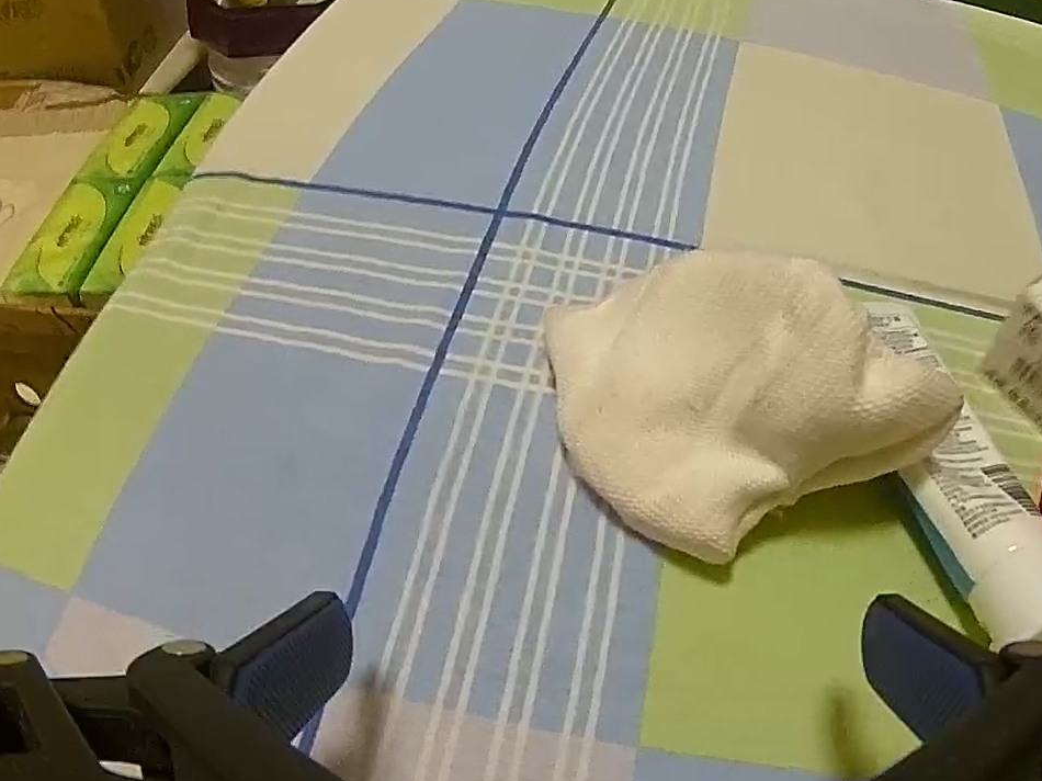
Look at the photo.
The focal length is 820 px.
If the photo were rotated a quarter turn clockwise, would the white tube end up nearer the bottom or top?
bottom
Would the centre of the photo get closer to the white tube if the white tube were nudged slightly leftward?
yes
